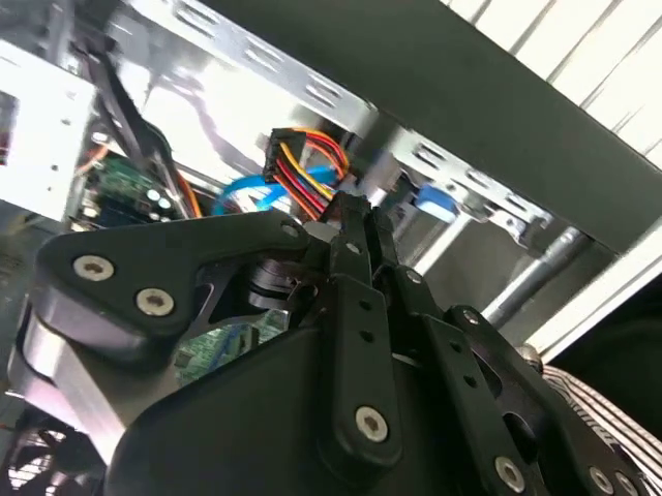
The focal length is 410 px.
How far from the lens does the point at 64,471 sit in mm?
326

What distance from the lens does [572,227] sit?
17.9cm

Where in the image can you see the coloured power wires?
(298, 168)

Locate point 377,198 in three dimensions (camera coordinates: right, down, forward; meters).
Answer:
(0.022, -0.022, 0.187)

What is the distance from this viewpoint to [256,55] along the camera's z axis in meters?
0.13

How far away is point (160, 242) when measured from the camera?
84 millimetres

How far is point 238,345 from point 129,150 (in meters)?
0.21

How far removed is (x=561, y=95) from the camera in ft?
0.46

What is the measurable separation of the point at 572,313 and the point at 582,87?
0.25 meters

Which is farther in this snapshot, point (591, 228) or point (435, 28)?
point (591, 228)

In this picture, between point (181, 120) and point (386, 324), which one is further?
point (181, 120)

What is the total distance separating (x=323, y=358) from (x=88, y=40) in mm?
150

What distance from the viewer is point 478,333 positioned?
4.44 inches

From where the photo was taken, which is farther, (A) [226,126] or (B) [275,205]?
(A) [226,126]

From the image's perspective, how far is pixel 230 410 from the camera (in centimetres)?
6.3

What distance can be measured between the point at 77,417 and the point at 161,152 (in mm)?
198

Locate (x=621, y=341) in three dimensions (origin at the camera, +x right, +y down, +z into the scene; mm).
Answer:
(419, 137, 581)

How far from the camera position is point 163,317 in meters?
0.07
